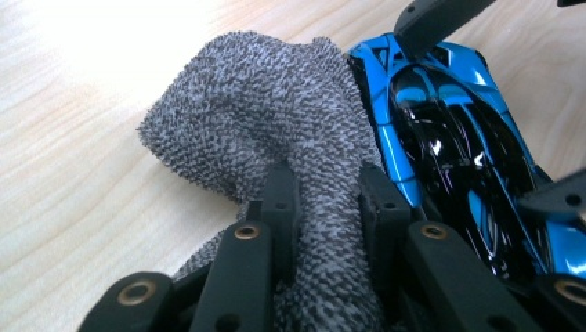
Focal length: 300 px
Is the surface at (79,230) nearer the camera than the surface at (210,168), or is it the reverse?
the surface at (210,168)
Is the surface at (534,158) nearer the camera than the surface at (33,192), or is it the reverse?
the surface at (33,192)
Is the surface at (354,62) nearer the camera than the surface at (501,57), or is it the reverse?
the surface at (354,62)
The surface at (408,242) is how far from the camera?
6.4 cm
